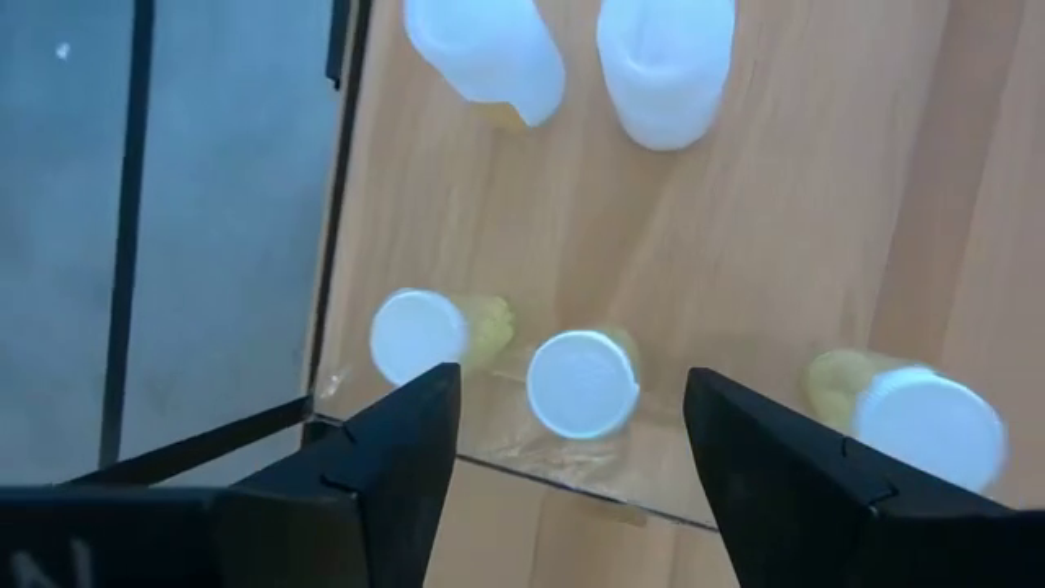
the white bottle at column 665, row 38 camera distance (centimetres) = 12
gripper opening for the white cap at column 582, row 386 (centimetres) = 3
the white cap at column 582, row 386 distance to camera (centimetres) = 13
